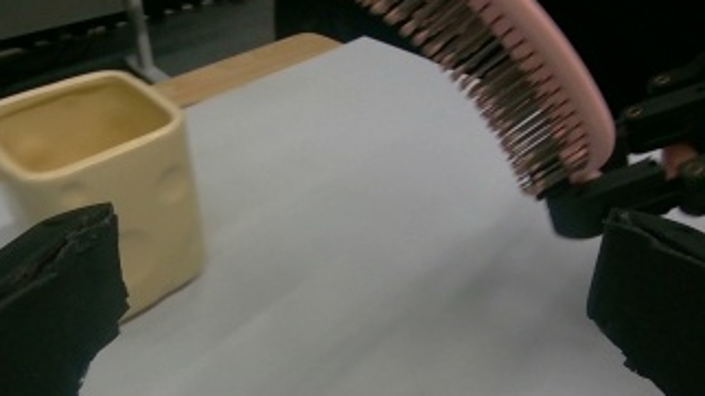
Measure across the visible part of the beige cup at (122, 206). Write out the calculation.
Physical size ≈ 12.9 cm
Edge pixels: (54, 84), (170, 291)
Size in the image = √((170 - 54)² + (291 - 84)²) = 237 px
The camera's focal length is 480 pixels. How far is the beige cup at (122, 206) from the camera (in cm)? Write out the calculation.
Distance = focal length · physical size / size in the image = 480 · 12.9 / 237 = 26.1 cm
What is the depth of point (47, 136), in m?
0.261
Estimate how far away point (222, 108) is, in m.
0.458
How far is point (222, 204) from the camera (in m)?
0.354
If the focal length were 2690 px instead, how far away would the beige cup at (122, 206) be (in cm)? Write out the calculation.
Distance = focal length · physical size / size in the image = 2690 · 12.9 / 237 = 146.4 cm
